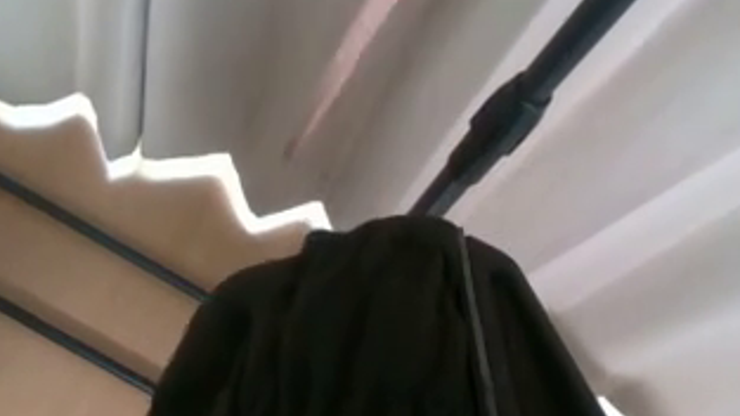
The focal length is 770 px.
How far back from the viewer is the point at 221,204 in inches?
47.45

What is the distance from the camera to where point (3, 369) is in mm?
1022

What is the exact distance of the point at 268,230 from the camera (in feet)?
3.99

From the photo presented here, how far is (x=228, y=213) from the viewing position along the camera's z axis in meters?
1.20

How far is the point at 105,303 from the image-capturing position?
109.5cm

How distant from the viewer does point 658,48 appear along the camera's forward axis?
72.8 centimetres

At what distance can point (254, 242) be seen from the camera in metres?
1.20

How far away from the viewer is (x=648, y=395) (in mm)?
1147

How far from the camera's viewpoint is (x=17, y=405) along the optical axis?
1.01 m
